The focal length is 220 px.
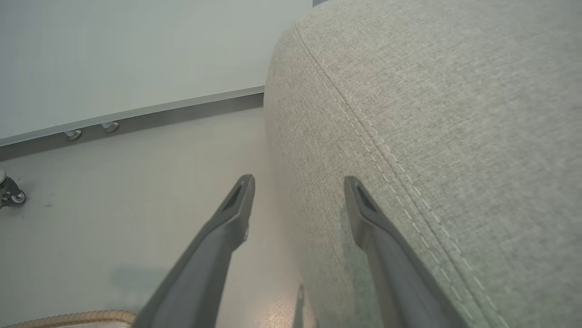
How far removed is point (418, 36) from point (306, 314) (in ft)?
1.253

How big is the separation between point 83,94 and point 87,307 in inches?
16.80

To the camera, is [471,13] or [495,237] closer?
[495,237]

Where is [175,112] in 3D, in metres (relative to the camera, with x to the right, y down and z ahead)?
(-0.334, -0.148, 0.641)

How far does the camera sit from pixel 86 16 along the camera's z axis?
0.370 metres

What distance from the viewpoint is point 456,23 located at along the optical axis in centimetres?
14.2

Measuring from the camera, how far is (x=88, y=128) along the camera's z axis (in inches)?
23.98

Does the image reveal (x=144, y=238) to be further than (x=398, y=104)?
Yes

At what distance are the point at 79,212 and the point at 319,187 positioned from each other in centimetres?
57.1

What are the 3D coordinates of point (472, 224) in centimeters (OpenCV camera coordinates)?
(7.1, 2.4, 8.5)

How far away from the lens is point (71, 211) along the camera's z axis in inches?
18.10

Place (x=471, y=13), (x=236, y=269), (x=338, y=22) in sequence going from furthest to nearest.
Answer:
(x=236, y=269) > (x=338, y=22) > (x=471, y=13)

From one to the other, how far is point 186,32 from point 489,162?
0.524 m

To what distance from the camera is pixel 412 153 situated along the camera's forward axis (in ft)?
0.350

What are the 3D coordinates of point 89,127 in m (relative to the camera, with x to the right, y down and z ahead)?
(-0.572, -0.101, 0.611)

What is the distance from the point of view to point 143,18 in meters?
0.399

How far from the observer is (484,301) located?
75mm

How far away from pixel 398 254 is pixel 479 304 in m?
0.043

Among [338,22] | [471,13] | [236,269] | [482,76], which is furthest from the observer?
[236,269]

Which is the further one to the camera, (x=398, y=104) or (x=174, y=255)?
(x=174, y=255)

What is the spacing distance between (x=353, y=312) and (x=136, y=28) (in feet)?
1.811

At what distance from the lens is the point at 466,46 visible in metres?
0.126

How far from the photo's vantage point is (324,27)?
0.186 m
